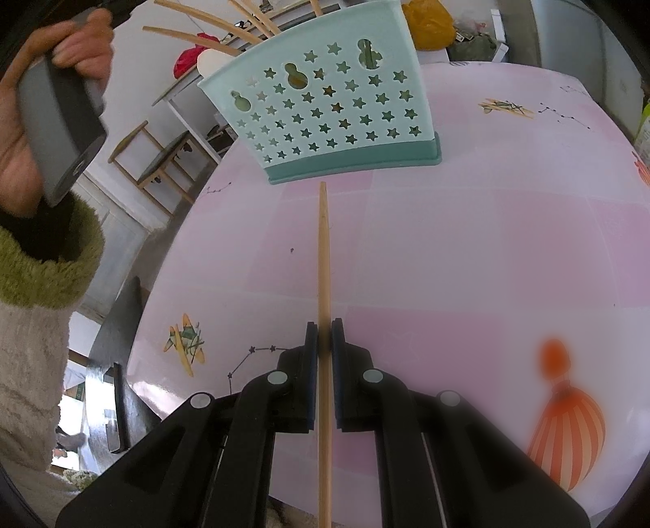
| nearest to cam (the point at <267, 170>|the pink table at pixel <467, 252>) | the pink table at pixel <467, 252> |
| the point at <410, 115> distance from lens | 148 millimetres |
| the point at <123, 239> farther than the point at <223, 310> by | 1258 millimetres |
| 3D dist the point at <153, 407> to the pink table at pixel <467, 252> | 290 millimetres |
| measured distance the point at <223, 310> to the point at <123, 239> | 1919 millimetres |
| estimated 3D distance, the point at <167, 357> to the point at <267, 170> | 212 millimetres |
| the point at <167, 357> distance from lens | 195 millimetres |
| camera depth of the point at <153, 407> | 172 millimetres |
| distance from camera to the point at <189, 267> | 250 millimetres |
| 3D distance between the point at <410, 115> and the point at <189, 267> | 259 millimetres |
